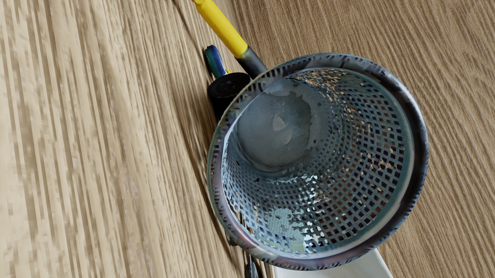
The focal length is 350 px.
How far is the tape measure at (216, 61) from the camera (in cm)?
61.6
